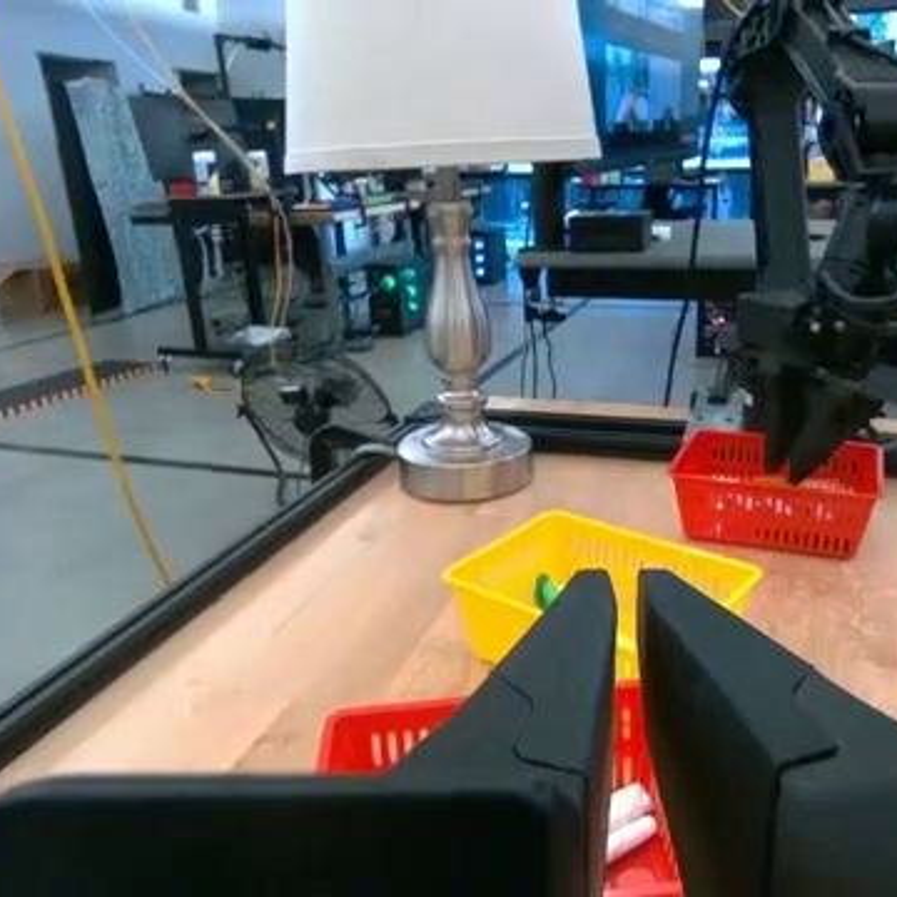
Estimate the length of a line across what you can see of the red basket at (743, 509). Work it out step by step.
Real size ~ 14.1 cm
Edge pixels: (677, 485), (876, 502)
Size in pixels = sqrt((876 - 677)**2 + (502 - 485)**2) = 200 px
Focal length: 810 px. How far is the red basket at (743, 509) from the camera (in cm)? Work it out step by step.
Depth = focal length * real size / size in pixels = 810 * 14.1 / 200 = 57.1 cm
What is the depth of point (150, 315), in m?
5.13
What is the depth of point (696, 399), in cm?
90.9
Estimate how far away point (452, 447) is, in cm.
72.8
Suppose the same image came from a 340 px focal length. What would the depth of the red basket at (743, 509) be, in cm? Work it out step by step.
Depth = focal length * real size / size in pixels = 340 * 14.1 / 200 = 24.0 cm
